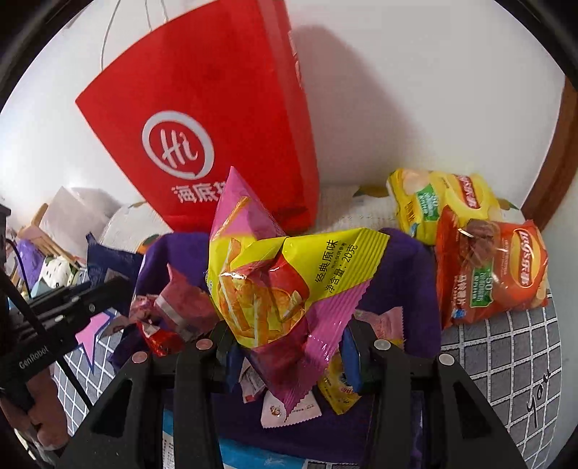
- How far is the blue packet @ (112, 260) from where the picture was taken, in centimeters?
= 12.9
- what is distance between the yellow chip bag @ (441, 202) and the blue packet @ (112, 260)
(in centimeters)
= 32.4
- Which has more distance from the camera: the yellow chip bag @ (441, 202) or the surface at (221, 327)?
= yellow chip bag @ (441, 202)
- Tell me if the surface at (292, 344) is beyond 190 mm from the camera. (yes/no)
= no
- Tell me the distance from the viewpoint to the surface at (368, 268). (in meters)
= 0.082
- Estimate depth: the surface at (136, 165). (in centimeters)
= 20.0
